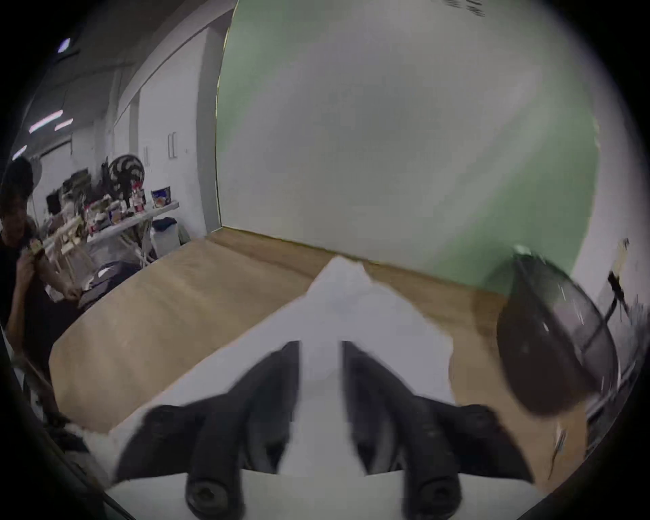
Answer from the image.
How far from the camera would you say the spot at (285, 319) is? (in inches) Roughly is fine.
approx. 11 in
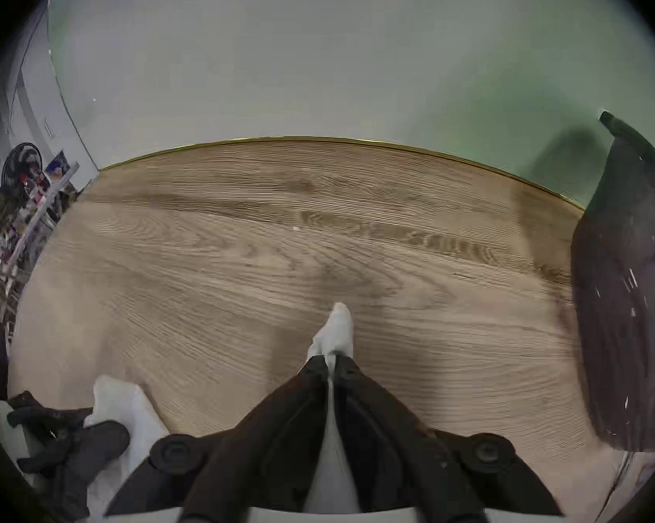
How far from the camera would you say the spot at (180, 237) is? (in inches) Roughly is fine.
approx. 7 in
